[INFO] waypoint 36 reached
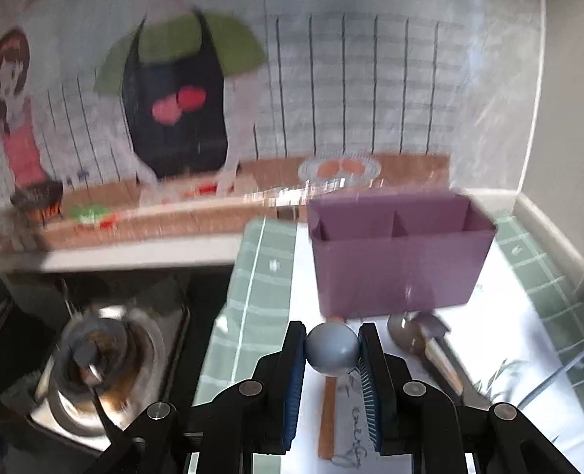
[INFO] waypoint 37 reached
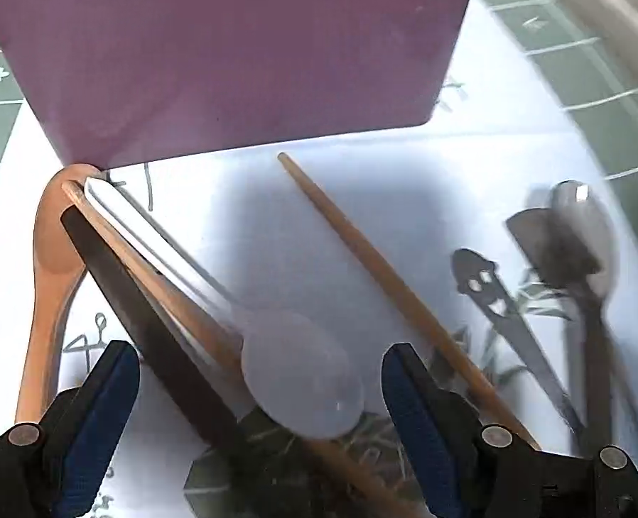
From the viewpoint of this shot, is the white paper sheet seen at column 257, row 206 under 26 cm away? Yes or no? yes
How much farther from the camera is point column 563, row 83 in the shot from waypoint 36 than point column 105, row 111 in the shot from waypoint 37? 10.5 cm
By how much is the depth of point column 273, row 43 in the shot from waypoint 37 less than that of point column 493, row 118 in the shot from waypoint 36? 21.2 cm
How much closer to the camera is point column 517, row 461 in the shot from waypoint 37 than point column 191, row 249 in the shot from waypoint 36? 38.7 cm
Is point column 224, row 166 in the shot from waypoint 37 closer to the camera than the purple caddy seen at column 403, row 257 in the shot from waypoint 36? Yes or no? yes
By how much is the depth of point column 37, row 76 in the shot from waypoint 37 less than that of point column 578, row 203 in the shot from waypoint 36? 14.4 cm
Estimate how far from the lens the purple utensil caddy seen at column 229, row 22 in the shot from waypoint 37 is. approximately 12.7 cm
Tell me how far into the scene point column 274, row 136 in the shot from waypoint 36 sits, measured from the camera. approximately 40.2 cm
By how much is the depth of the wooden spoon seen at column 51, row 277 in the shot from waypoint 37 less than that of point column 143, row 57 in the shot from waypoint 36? 19.6 cm
